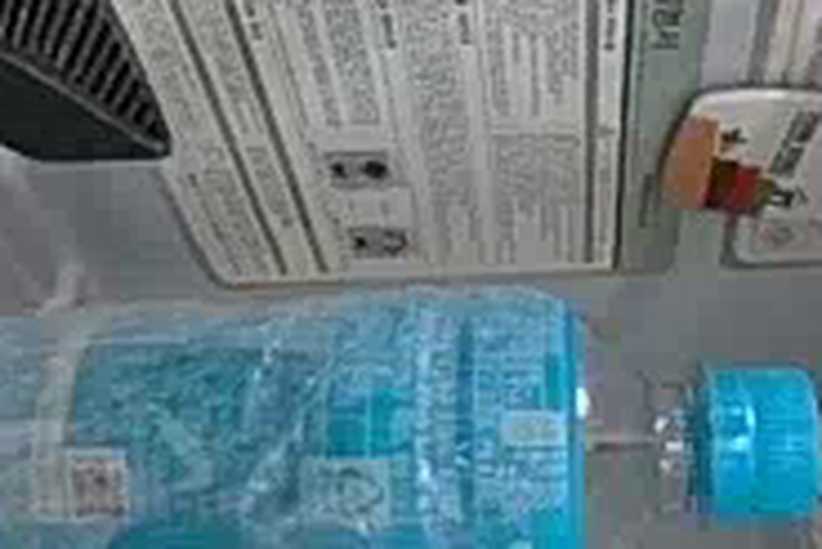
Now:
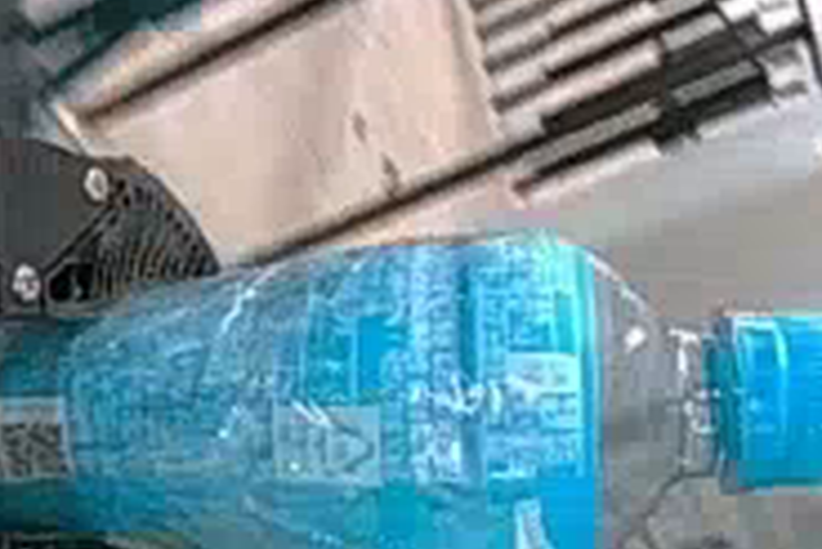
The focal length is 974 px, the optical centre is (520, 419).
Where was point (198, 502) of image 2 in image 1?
moved
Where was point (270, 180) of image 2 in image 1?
out of view
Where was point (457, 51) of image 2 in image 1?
out of view
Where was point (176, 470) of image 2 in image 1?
moved
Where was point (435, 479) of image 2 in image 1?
moved
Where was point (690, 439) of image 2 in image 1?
moved
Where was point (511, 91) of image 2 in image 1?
out of view
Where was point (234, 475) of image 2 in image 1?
moved
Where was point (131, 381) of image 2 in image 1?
moved
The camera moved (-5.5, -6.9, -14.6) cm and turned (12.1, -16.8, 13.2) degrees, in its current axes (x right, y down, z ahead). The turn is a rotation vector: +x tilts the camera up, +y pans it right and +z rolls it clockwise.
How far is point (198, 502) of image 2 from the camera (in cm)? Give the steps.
Same point in image 1: it moved, so can't triangulate
Estimated depth ~ 13.3 cm
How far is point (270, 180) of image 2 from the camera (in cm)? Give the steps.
Same point in image 1: out of view, so can't triangulate
Estimated depth ~ 157.0 cm
